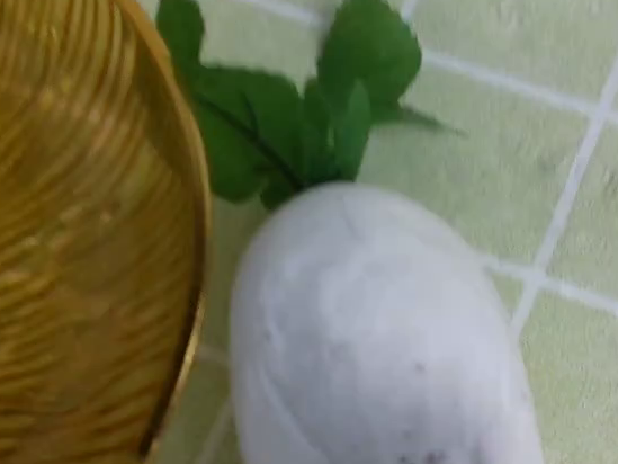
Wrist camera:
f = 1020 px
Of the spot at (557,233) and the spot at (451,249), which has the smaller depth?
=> the spot at (451,249)
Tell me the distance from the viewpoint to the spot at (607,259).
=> 20.6 cm
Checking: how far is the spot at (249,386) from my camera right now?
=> 16.2 cm
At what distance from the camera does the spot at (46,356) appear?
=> 20.8 cm
